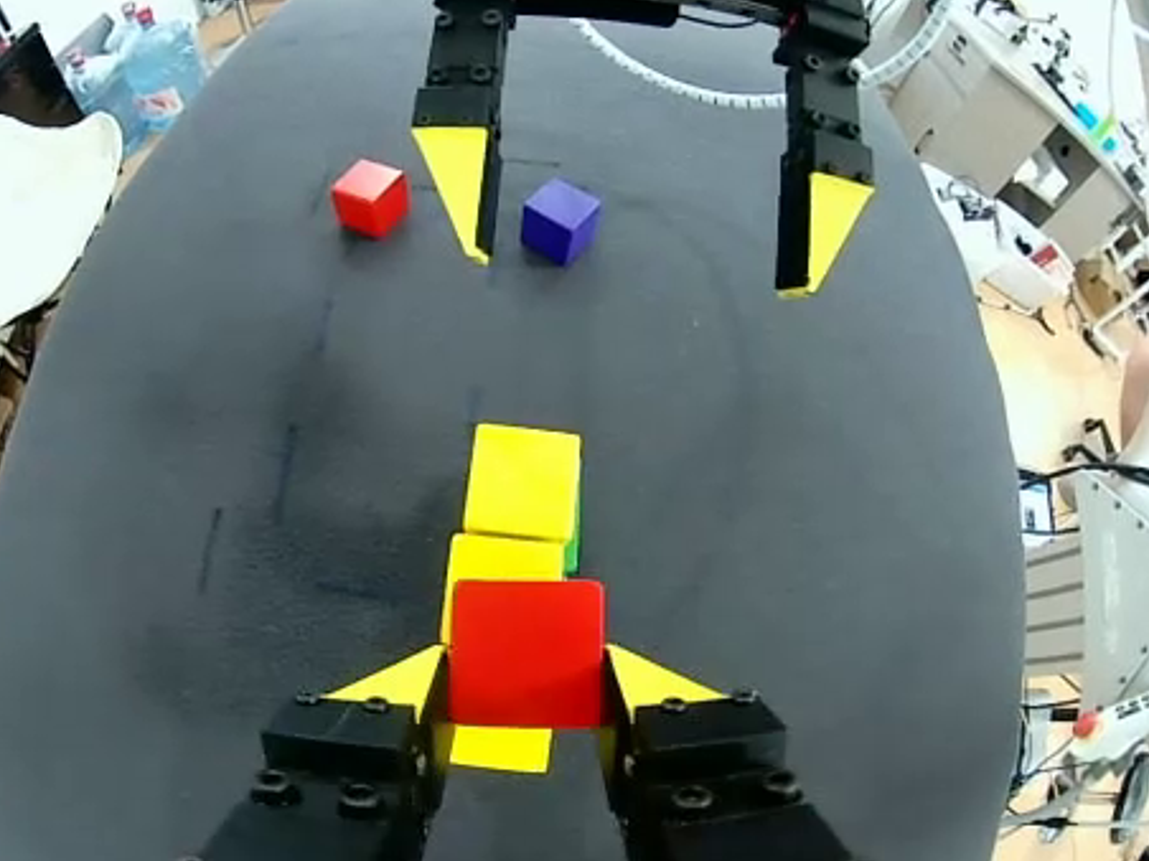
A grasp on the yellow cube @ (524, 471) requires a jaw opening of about 30 millimeters.
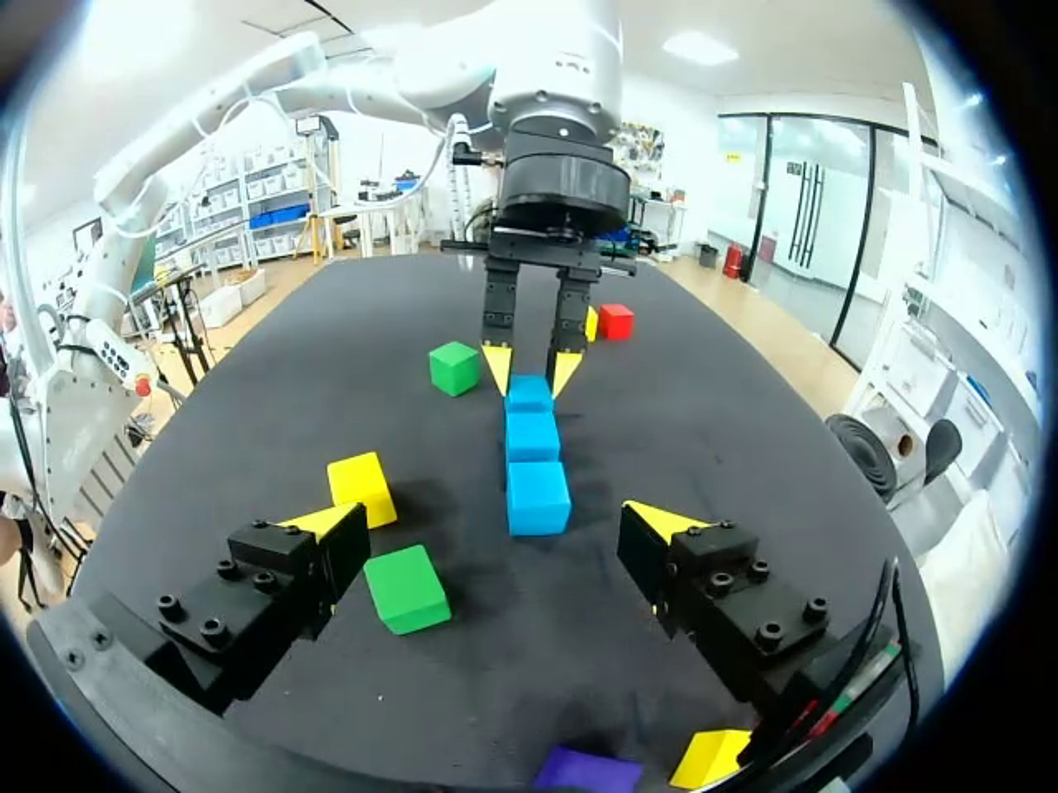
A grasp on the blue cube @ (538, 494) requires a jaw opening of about 31 millimeters.
